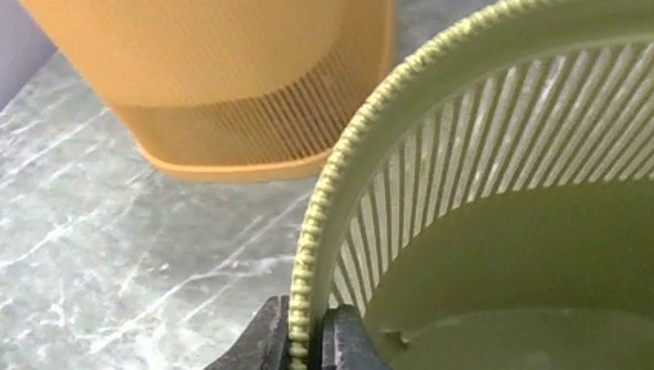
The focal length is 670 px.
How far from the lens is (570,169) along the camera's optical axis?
0.20m

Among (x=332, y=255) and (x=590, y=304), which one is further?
(x=590, y=304)

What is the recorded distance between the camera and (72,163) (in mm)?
669

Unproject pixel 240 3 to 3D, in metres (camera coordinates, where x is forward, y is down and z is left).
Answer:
(0.432, -0.114, 0.055)

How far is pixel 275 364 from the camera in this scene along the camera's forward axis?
0.10 metres

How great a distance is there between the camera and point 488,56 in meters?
0.16

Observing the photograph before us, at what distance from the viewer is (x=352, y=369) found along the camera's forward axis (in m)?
0.10

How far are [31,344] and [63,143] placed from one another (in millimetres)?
212

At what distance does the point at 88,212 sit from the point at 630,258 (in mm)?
524

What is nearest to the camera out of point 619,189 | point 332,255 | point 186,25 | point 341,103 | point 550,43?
point 332,255

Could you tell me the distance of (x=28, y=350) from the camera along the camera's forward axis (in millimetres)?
576

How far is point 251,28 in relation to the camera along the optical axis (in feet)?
1.47

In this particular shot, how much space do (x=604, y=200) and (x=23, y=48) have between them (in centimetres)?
70.6

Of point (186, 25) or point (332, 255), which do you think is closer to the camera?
point (332, 255)

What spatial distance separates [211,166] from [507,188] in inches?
16.24

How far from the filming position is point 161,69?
0.48 metres

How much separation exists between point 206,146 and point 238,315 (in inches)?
5.60

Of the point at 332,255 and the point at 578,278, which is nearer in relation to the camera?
the point at 332,255

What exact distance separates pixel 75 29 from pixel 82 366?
0.900 ft

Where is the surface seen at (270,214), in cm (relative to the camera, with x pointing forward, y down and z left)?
(56.8, 2.6, 4.7)

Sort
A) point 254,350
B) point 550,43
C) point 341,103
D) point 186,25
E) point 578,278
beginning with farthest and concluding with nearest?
1. point 341,103
2. point 186,25
3. point 578,278
4. point 550,43
5. point 254,350

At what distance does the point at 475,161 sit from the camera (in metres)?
0.19

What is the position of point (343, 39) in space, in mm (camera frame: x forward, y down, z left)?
(513, -109, -12)
